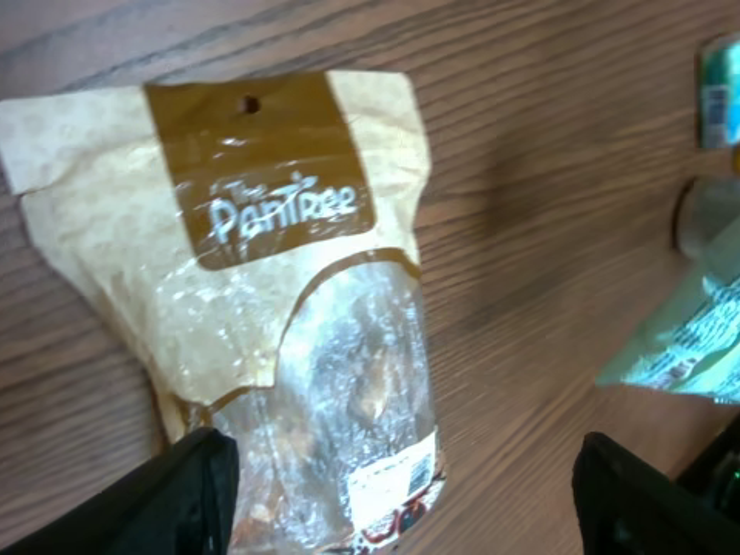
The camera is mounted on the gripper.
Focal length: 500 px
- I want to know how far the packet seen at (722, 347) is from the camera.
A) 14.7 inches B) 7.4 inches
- B
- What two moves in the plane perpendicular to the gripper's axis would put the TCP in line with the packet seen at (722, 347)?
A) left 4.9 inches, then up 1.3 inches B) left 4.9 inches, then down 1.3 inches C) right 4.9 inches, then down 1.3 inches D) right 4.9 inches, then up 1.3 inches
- C
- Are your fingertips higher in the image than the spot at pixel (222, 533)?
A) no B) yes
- B
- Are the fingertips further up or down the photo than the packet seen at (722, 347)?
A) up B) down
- B
